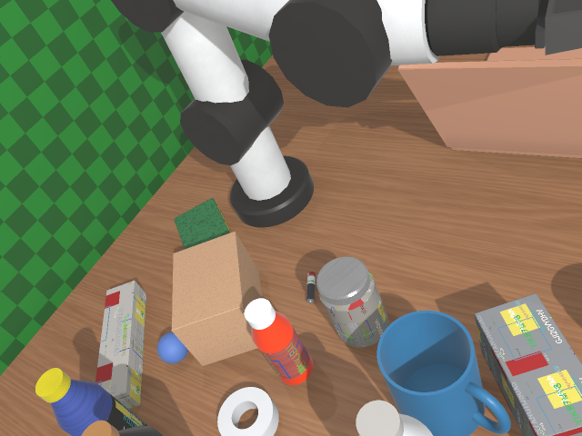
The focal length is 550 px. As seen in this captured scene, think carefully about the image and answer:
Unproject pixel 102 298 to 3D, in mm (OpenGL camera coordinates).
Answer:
(-293, -125, -847)

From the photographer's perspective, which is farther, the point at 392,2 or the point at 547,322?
the point at 547,322

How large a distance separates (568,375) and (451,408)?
3.95 inches

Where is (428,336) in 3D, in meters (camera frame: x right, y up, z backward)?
(0.137, -0.118, -0.554)

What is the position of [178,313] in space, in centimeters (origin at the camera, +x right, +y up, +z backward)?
(-13.4, -11.4, -65.2)

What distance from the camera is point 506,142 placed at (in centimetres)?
73.9

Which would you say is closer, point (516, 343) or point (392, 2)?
point (392, 2)

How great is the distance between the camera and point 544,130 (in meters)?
0.678

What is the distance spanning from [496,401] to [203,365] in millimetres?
364

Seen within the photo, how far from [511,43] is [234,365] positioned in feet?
1.555

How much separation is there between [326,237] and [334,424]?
0.888 feet

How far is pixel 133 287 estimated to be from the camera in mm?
786

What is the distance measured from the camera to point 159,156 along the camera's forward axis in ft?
3.383

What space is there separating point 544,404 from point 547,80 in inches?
12.54

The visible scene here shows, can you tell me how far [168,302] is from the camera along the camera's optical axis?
792mm

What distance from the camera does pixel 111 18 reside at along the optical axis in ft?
2.952

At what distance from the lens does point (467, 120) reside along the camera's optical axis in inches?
27.87

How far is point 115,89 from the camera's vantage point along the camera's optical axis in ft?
3.047

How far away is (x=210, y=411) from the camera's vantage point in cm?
64.7

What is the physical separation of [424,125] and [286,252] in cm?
30.2
